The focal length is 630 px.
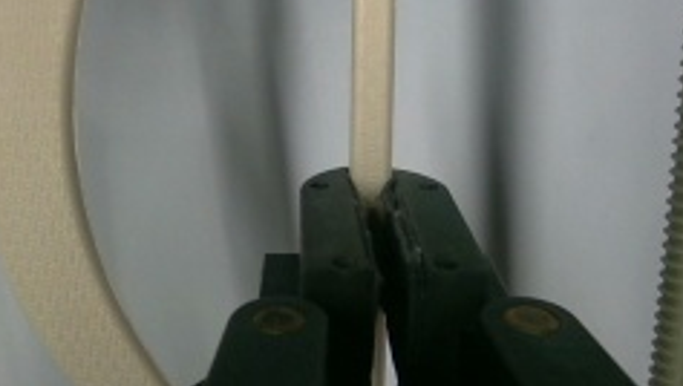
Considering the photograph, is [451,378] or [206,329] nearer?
[451,378]

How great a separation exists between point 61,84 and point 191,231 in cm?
9.0

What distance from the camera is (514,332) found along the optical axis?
0.218 ft

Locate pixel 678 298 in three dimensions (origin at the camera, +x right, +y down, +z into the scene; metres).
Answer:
(0.046, 0.014, 0.088)

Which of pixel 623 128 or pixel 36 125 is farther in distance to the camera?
pixel 623 128

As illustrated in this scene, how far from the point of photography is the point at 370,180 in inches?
3.36

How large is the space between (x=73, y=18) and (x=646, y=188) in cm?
13.4

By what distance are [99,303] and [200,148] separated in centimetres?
8.1

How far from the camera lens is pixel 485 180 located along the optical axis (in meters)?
0.160

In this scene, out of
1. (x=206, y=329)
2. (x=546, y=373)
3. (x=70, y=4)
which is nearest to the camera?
(x=546, y=373)

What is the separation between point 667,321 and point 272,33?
0.113 metres

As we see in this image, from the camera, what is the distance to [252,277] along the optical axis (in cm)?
17.1

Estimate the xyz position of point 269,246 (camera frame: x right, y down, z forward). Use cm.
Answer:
(-2.0, 1.4, 16.9)

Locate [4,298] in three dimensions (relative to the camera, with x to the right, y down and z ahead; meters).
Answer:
(-0.101, 0.031, 0.183)

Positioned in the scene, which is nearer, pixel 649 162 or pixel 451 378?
pixel 451 378

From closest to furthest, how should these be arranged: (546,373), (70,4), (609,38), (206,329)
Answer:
(546,373) → (70,4) → (609,38) → (206,329)

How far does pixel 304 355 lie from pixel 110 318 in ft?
0.149

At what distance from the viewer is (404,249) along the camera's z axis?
0.250 ft

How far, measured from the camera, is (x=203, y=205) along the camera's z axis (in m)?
0.171

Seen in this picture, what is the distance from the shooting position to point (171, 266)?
6.85 inches

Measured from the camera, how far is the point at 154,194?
17.2cm

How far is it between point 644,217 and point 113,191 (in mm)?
139

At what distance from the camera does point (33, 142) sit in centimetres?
8.8
